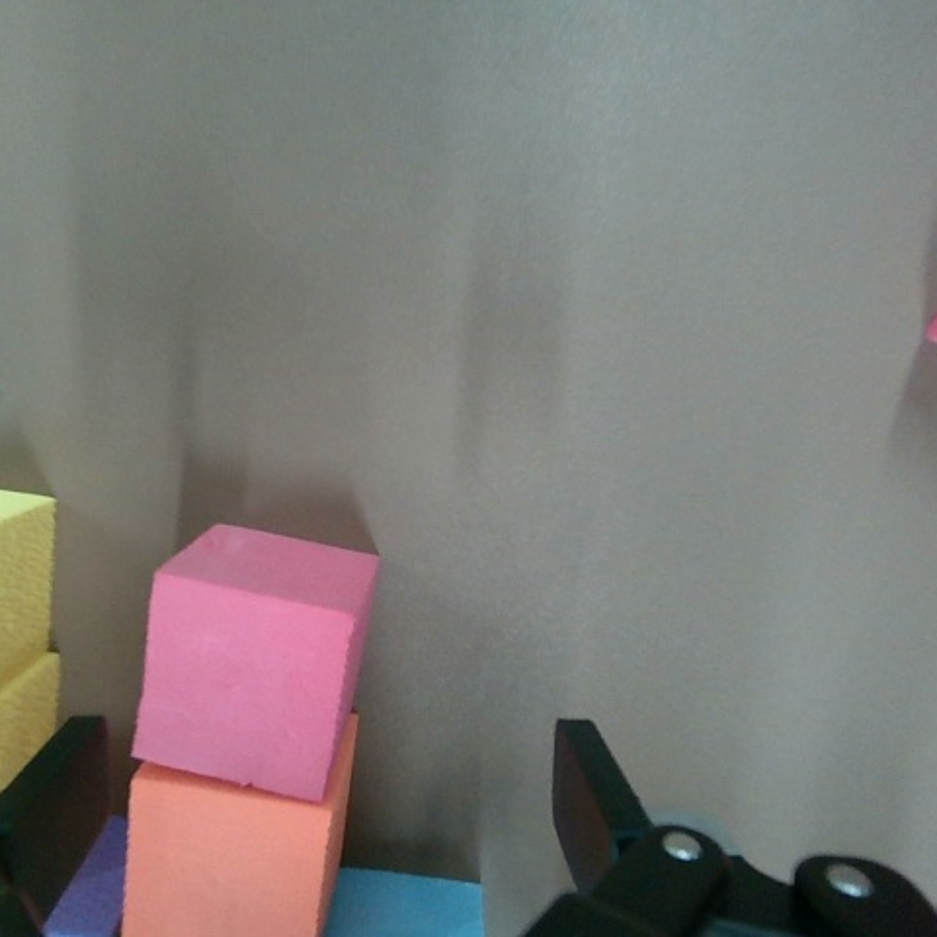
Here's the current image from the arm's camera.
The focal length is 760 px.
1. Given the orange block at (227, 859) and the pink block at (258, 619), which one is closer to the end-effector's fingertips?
The pink block
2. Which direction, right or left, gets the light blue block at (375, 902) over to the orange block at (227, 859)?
Left
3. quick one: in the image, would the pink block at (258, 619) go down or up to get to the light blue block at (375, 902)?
Down
